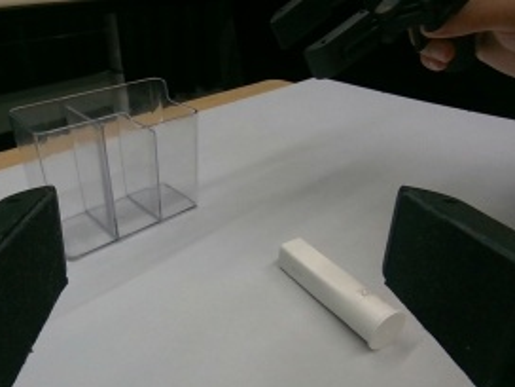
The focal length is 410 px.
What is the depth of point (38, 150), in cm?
26.2
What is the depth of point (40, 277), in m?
0.086
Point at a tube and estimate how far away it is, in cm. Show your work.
Pixel: (341, 293)
Endpoints: (279, 251), (397, 337)
Size in the image = √((397 - 279)² + (337 - 251)²) = 146 px
Physical size ≈ 9.1 cm
Distance = focal length × physical size / size in the image = 410 × 9.1 / 146 = 25.6 cm
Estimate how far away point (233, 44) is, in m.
1.580
